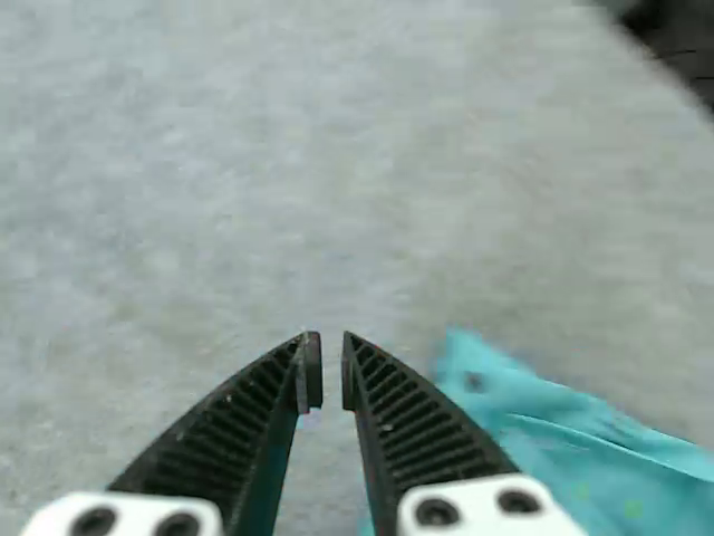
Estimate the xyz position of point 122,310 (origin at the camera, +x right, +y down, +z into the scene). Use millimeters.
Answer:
(-97, 21, 222)

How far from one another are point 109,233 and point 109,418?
0.08m

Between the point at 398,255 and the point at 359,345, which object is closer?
the point at 359,345

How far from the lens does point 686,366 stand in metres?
0.27

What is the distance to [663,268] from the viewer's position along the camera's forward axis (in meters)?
0.27

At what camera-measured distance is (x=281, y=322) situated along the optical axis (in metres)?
0.23

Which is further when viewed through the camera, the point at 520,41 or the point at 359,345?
the point at 520,41

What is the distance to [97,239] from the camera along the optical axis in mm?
221

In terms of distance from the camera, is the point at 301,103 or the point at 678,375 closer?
the point at 301,103

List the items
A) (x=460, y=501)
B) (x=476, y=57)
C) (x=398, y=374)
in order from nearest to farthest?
(x=460, y=501)
(x=398, y=374)
(x=476, y=57)

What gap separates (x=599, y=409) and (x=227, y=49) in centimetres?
23.6

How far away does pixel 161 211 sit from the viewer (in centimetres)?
22.6

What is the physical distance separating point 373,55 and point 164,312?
6.11 inches

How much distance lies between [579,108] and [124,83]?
0.22 m

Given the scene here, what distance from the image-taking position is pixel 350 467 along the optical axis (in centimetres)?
23.9

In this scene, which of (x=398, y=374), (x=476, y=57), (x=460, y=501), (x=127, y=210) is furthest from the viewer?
(x=476, y=57)

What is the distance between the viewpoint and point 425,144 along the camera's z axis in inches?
9.81

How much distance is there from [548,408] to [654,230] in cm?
12.0

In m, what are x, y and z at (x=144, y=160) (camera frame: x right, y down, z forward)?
(-0.089, -0.046, 0.225)

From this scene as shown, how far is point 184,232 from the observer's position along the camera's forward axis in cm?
22.7

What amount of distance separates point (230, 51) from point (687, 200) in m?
0.25

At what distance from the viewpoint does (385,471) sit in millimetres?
84

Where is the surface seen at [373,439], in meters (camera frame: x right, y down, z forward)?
(0.005, 0.031, 0.091)
